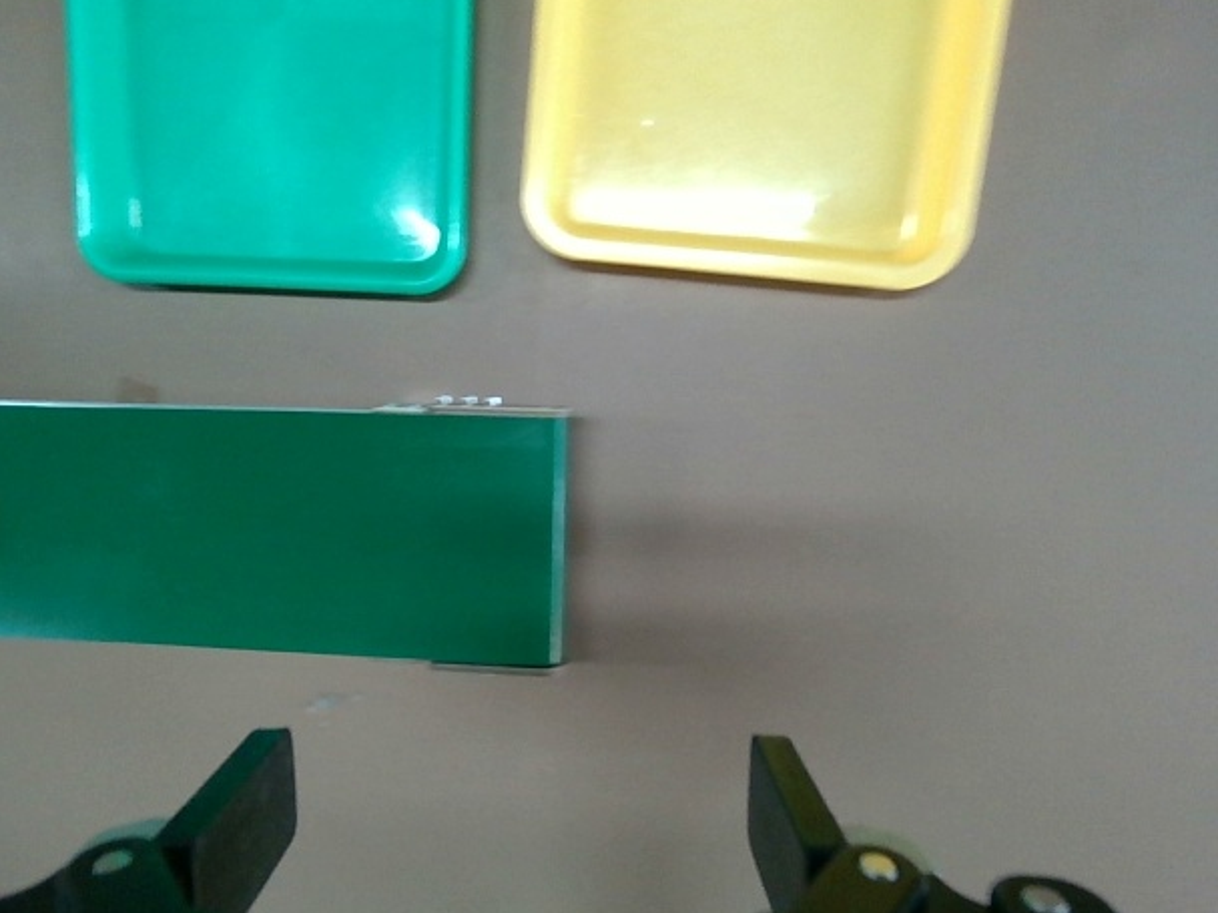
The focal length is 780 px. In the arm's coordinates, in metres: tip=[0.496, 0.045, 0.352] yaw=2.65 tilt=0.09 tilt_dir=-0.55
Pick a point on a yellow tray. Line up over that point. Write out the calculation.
Yellow tray: pixel (751, 131)
Where the gripper would land: (606, 500)
Gap right in the image ≈ 0.093 m
Gap up in the image ≈ 0.231 m
Image right, in the arm's axes = (cos(yaw), sin(yaw)) = (cos(2.65), sin(2.65)) = (-0.882, 0.472)
Image up, in the arm's axes = (-sin(yaw), cos(yaw)) = (-0.472, -0.882)
Move = gap right × image right + gap up × image up = 0.093 × (-0.882, 0.472) + 0.231 × (-0.472, -0.882) = (-0.191, -0.160) m
New position = tip + move = (0.496, 0.045) + (-0.191, -0.160) = (0.305, -0.115) m
Distance to move = √((-0.191)² + (-0.160)²) = 0.249 m
Lined up before moving (within 0.02 m)? 0.249 ≥ 0.02, so no
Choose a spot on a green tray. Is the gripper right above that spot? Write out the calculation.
Green tray: pixel (346, 532)
Where the gripper would land: (606, 500)
Gap right in the image ≈ -0.152 m
Gap up in the image ≈ -0.008 m
Image right, in the arm's axes = (cos(yaw), sin(yaw)) = (cos(2.65), sin(2.65)) = (-0.882, 0.472)
Image up, in the arm's axes = (-sin(yaw), cos(yaw)) = (-0.472, -0.882)
Move = gap right × image right + gap up × image up = -0.152 × (-0.882, 0.472) + (-0.008) × (-0.472, -0.882) = (0.138, -0.065) m
New position = tip + move = (0.496, 0.045) + (0.138, -0.065) = (0.634, -0.020) m
Distance to move = √(0.138² + (-0.065)²) = 0.153 m
Lined up (within 0.02 m)? 0.153 ≥ 0.02, so no
